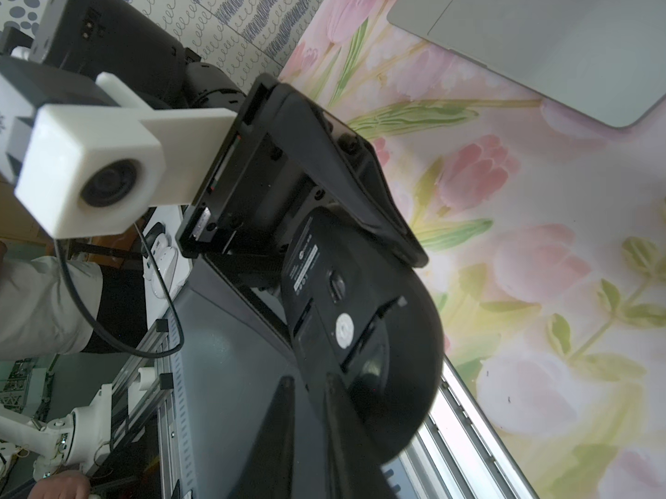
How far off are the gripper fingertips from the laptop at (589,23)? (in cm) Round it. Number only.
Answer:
34
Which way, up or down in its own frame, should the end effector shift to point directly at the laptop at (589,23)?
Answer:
up
